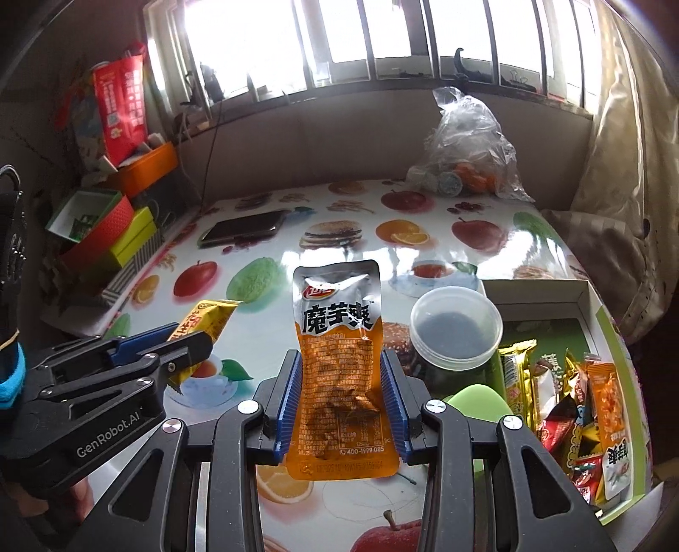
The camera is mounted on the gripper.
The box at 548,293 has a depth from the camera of two hundred eleven millimetres.
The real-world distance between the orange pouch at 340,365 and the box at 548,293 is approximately two hundred forty millimetres.
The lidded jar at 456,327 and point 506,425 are one hundred eleven millimetres apart.
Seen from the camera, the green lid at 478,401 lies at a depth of one hundred twenty-one millimetres.
